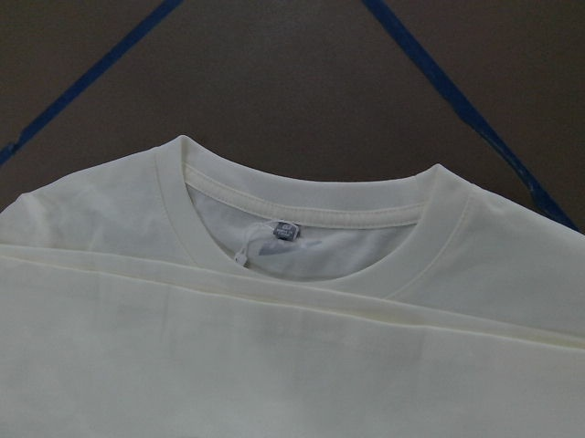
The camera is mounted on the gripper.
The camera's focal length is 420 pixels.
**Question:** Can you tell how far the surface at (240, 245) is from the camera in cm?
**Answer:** Approx. 27.6 centimetres

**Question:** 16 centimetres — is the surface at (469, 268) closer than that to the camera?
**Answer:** No

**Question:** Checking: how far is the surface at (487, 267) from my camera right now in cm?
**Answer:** Approx. 24.1 centimetres

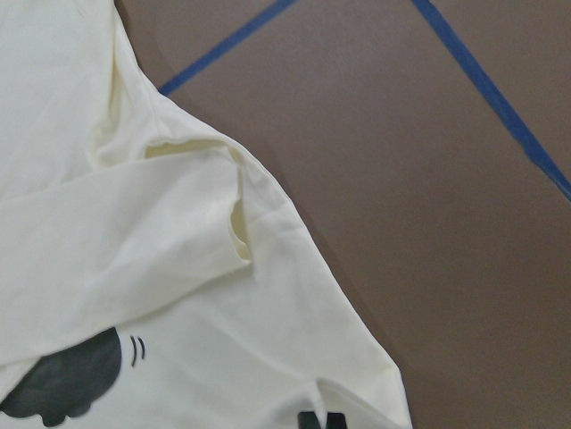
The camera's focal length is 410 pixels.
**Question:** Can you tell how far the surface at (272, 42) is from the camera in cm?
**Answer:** Approx. 31.1 centimetres

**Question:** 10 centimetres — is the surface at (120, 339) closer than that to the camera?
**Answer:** No

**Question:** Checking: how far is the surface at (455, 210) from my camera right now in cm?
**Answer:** Approx. 26.1 centimetres

